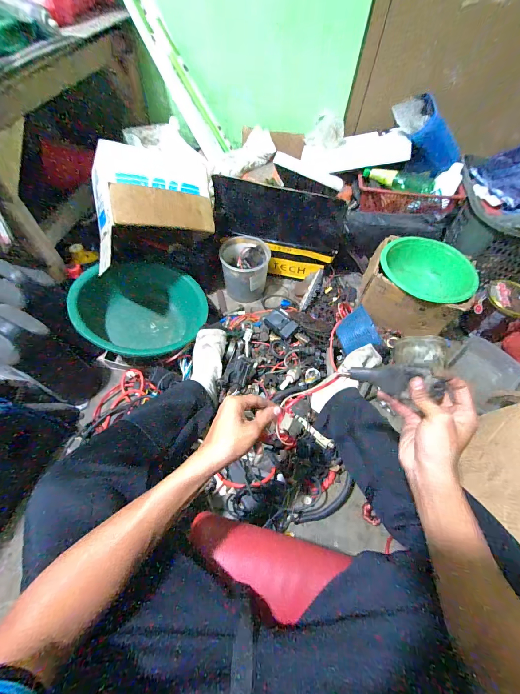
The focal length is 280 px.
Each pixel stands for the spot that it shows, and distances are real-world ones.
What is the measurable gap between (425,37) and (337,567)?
1.34 meters

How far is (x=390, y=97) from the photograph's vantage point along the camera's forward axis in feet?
3.02

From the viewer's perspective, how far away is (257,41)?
2.670 ft

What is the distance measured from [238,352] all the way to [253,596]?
1.810 ft

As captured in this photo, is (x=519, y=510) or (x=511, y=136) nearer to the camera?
(x=519, y=510)

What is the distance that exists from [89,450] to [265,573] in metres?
0.56

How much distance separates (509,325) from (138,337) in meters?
1.18

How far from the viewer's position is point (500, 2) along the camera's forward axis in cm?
73.8

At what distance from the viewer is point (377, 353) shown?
726 mm

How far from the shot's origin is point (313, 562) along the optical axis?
1.525ft

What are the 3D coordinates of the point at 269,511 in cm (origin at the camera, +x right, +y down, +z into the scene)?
(2.1, 38.0, 64.9)

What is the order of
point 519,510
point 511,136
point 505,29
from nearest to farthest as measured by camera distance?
1. point 519,510
2. point 505,29
3. point 511,136

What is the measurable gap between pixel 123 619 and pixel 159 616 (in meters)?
0.05

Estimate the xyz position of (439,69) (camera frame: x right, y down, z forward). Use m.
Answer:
(0.544, -0.844, 0.853)

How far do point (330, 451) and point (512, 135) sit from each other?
1176 mm

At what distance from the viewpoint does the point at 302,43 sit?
79.2cm

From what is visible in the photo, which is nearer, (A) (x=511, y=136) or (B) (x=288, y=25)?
(B) (x=288, y=25)

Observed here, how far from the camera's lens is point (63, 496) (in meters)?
0.70

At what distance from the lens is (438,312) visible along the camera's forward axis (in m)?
0.83

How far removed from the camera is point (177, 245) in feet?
2.93

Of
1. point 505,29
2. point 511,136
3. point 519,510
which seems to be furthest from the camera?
point 511,136

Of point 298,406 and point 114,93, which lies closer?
point 298,406

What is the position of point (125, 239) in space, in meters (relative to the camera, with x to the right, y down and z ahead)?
(-0.390, -0.311, 0.813)
